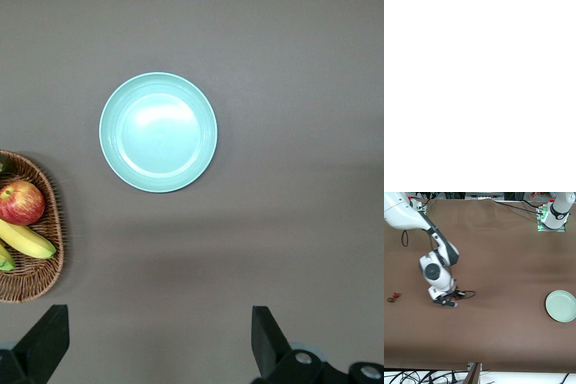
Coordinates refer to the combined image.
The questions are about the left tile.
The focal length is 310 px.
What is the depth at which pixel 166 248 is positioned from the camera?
0.569 meters

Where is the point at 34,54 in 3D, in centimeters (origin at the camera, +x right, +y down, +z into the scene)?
(-27.3, -23.7, 52.4)

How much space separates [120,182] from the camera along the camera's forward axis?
0.553 metres

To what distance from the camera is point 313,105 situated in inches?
21.06

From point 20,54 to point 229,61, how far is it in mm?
360

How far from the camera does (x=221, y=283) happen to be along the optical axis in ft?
1.895

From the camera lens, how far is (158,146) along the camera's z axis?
0.538 m

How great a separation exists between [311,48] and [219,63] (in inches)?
6.06

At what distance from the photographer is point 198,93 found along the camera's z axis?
0.513 m

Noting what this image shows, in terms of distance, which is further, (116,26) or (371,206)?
(371,206)

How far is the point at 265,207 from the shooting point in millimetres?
559

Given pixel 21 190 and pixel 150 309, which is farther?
pixel 150 309

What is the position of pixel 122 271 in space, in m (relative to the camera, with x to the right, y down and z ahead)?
(-0.132, 0.149, 0.576)

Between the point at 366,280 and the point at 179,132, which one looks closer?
the point at 179,132

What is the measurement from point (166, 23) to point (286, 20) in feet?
0.647

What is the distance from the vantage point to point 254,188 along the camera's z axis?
0.554 metres

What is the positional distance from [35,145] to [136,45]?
25.0 cm
